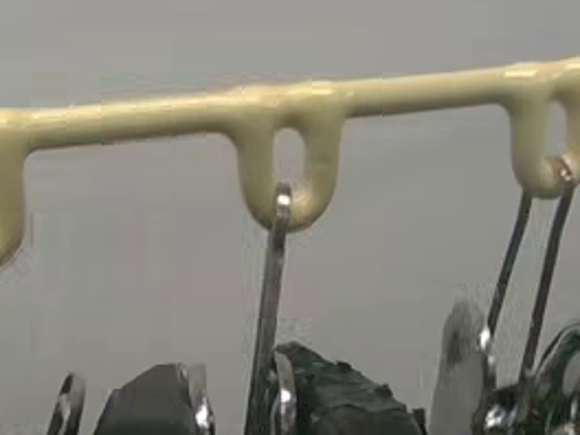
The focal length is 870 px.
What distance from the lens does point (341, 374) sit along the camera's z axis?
9.1 cm

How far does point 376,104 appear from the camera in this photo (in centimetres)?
13.0

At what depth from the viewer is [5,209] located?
0.12 metres

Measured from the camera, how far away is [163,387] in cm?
8.5
